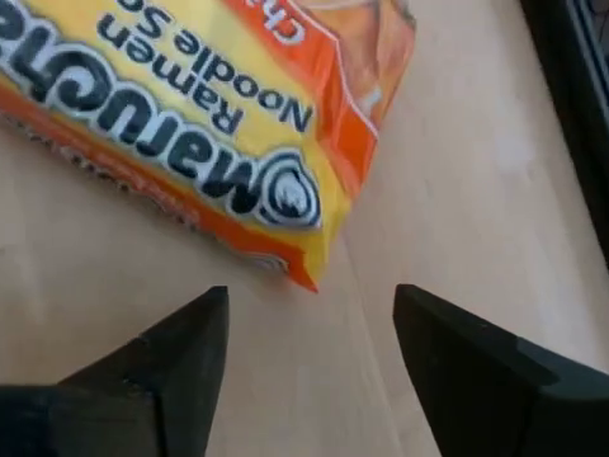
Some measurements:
range to pixel (138, 85) (centimetres) ... 9
the packet @ (168, 121) distance to camera (centimetres) ... 9
lens-to-pixel (45, 31) distance (centimetres) ... 8
farther target (pixel (260, 273), pixel (490, 239)) ... pixel (490, 239)
distance camera to pixel (217, 156) (centimetres) ... 9
d(the packet @ (168, 121), pixel (138, 85)) (centimetres) ... 1
nearest to cam (pixel (10, 304)|pixel (409, 220)) ... pixel (10, 304)
